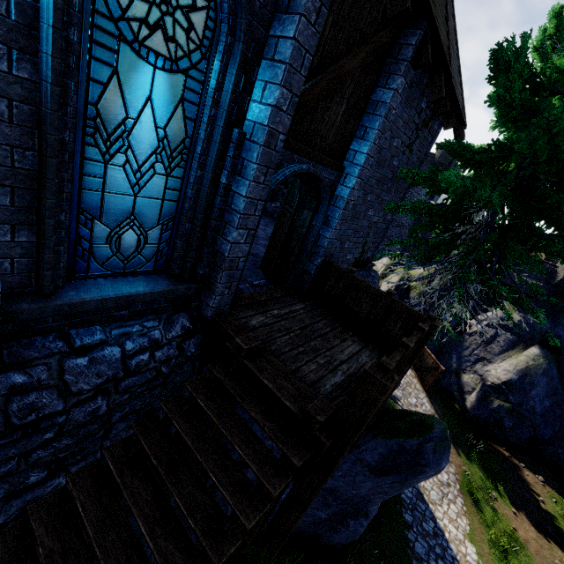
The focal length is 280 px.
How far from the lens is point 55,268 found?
10.3 ft

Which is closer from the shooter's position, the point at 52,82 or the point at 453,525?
the point at 52,82

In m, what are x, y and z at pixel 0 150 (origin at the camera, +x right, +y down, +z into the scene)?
(-2.38, -1.11, 2.38)

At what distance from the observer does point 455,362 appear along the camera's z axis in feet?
70.3

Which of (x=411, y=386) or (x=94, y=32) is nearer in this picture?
(x=94, y=32)

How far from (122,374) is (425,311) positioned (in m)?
7.50

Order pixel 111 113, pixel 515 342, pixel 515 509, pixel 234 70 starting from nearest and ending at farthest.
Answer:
pixel 111 113
pixel 234 70
pixel 515 509
pixel 515 342

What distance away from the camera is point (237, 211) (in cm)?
420

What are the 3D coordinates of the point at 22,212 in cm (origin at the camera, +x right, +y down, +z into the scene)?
(-248, -66, 270)

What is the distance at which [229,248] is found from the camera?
4.41 meters

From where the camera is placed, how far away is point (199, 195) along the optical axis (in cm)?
397

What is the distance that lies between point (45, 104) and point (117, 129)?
66 cm

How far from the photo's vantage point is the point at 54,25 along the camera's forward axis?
7.14 ft

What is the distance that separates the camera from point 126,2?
2.53m

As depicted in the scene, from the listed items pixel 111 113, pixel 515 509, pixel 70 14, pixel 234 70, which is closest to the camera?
pixel 70 14

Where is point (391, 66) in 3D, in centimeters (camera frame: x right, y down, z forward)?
(212, -417, 545)

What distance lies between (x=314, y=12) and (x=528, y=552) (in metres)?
19.9

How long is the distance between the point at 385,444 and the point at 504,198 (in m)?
6.76

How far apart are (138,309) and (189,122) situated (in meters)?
2.71

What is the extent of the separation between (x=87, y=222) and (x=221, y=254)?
5.97ft

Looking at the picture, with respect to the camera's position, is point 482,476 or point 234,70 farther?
point 482,476

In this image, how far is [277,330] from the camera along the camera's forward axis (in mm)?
5406

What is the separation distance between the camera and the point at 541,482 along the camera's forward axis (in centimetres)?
1588
